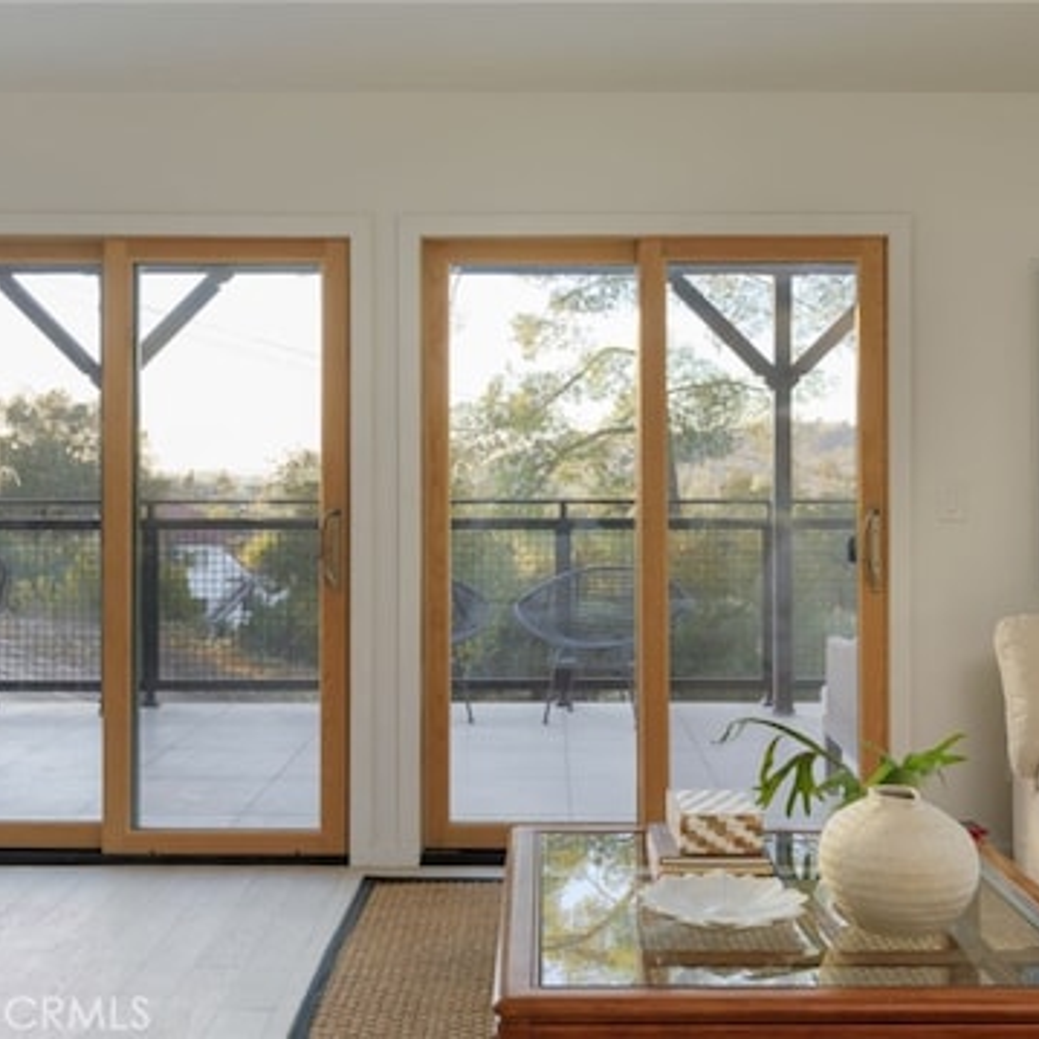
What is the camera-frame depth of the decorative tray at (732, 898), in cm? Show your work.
Edges: (638, 894), (805, 902)
Actual size across the view ≈ 27.3 cm
Size in the image = √((805 - 638)² + (902 - 894)²) = 167 px
Focal length ≈ 1210 px
Distance = focal length × actual size / size in the image = 1210 × 27.3 / 167 = 197.8 cm
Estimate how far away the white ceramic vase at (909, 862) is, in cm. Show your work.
Edges: (817, 862), (980, 862)
Actual size across the view ≈ 25.3 cm
Size in the image = 980 - 817 = 163 px
Distance = focal length × actual size / size in the image = 1210 × 25.3 / 163 = 187.8 cm
